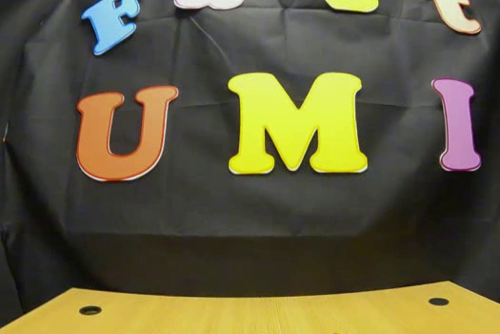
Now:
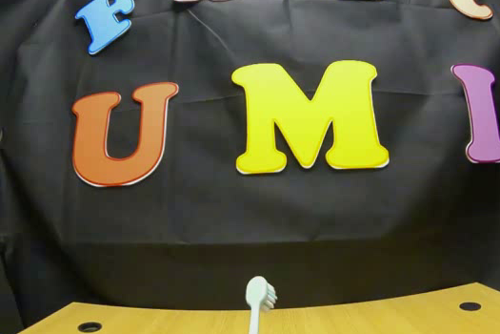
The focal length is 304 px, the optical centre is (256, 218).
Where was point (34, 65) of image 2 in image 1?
[41, 62]
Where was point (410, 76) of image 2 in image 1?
[393, 89]
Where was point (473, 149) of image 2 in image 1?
[447, 158]
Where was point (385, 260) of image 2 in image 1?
[360, 256]
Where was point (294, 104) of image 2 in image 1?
[284, 112]
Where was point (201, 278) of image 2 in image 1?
[193, 267]
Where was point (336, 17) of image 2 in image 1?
[328, 30]
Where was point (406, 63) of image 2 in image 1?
[390, 76]
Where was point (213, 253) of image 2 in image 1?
[205, 244]
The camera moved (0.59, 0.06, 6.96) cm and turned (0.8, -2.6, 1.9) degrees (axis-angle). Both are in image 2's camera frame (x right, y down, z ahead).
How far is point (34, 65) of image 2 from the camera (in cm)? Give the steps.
Match in image 1: (41, 62)
Lens distortion: too large to triangulate
Depth ≈ 59.5 cm
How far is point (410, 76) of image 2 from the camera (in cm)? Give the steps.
Match in image 1: (393, 89)
Lens distortion: too large to triangulate
Depth ≈ 61.7 cm
